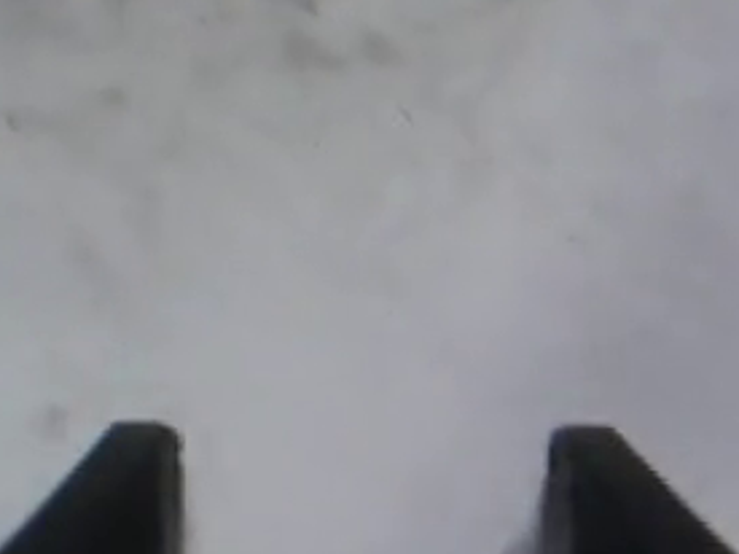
depth of point (x=307, y=356)
Answer:
0.356 m, roughly.
camera to point (x=68, y=272) distance pls
Answer:
0.375 m from the camera.
Determine whether point (x=253, y=393) is located at a distance greater than 0.2 m from the camera.
Answer:
yes
Need depth of point (x=544, y=369) from the camera.
Answer:
The depth is 0.339 m.
Distance of point (x=98, y=372) relative to point (x=544, y=369)?
Answer:
approx 0.125 m
What distance is there between point (x=68, y=272) and point (x=307, y=356)?
Answer:
Approximately 0.074 m.
